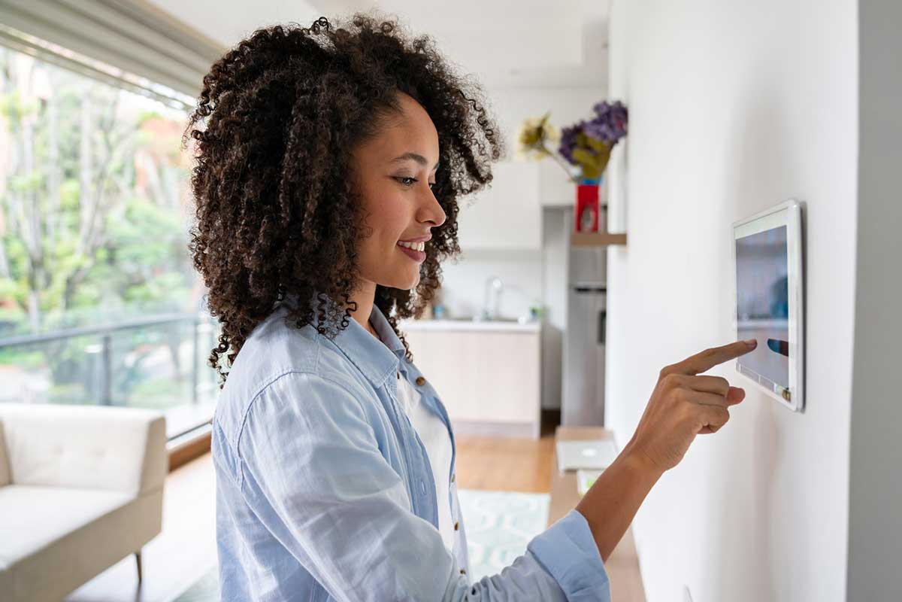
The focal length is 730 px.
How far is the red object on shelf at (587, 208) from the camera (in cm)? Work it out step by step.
Edge pixels: (587, 183), (587, 232)
Real size ≈ 18.1 cm
Apparent size = 232 - 183 = 49 px
Depth = focal length × real size / apparent size = 730 × 18.1 / 49 = 269.7 cm
